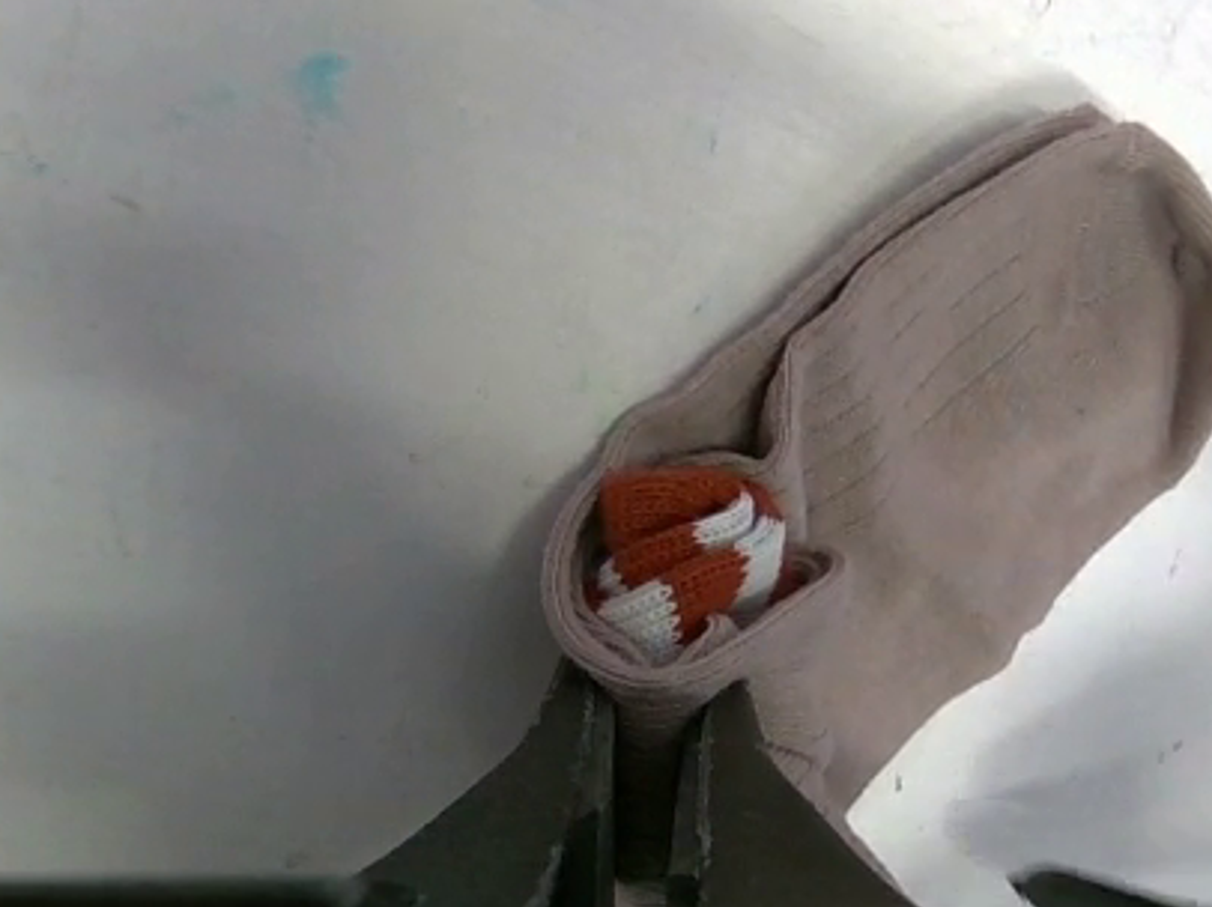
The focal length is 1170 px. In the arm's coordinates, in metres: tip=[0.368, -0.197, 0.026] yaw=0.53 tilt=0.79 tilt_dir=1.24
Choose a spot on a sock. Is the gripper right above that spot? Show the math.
Sock: at (1007, 359)
Going straight down, the gripper lands at: (595, 631)
Gap right in the image ≈ 0.064 m
Gap up in the image ≈ 0.033 m
Image right, in the arm's axes = (cos(yaw), sin(yaw)) = (cos(0.53), sin(0.53)) = (0.863, 0.506)
Image up, in the arm's axes = (-sin(yaw), cos(yaw)) = (-0.506, 0.863)
Move = gap right · image right + gap up · image up = 0.064 · (0.863, 0.506) + 0.033 · (-0.506, 0.863) = (0.039, 0.061) m
New position = tip + move = (0.368, -0.197) + (0.039, 0.061) = (0.407, -0.136) m
Distance to move = √(0.039² + 0.061²) = 0.072 m
Lined up (within 0.02 m)? 0.072 ≥ 0.02, so no
